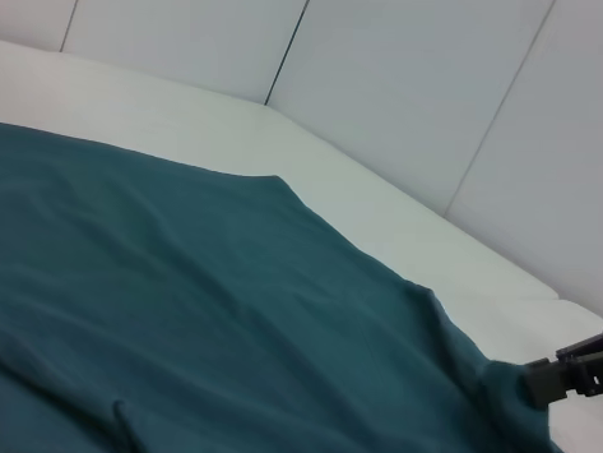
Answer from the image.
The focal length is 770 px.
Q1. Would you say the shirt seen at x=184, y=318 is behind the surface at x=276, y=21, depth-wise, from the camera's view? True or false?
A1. False

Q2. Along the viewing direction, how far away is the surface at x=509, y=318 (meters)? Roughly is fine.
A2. 0.75 m from the camera.

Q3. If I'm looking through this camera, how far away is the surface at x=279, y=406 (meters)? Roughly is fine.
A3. Depth: 0.42 m.

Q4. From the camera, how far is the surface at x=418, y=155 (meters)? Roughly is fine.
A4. Approximately 1.11 m.

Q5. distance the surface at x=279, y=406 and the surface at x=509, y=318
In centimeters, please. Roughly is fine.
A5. They're about 39 cm apart.

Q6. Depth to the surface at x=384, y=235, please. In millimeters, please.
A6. Around 844 mm.

